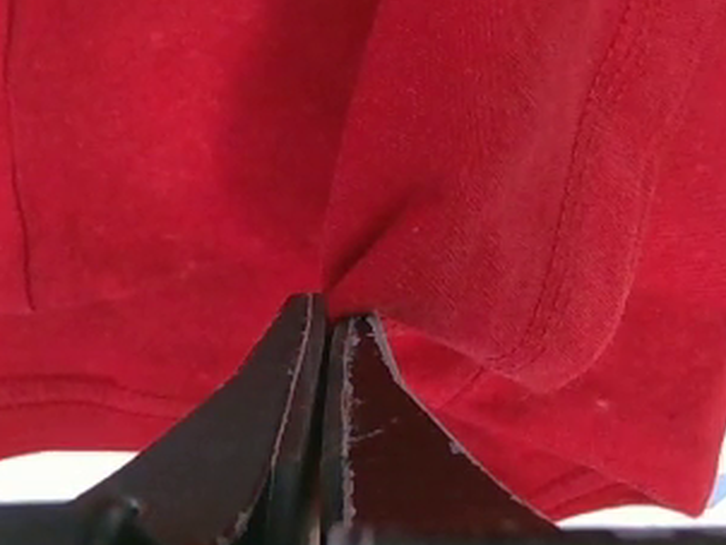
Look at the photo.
What's the range from the camera to the spot at (695,68)?
20.4 centimetres.
What's the range from the camera to the spot at (157,157)?
21.2 centimetres.
What's the range from the camera to the spot at (150,140)?
21.0 centimetres.
What's the range from the camera to the spot at (691,464)?
25.2 centimetres.
What's the range from the camera to the spot at (662,51)?
19.8 centimetres.
What's the range from the camera to the spot at (364,406)?
10.0 centimetres.
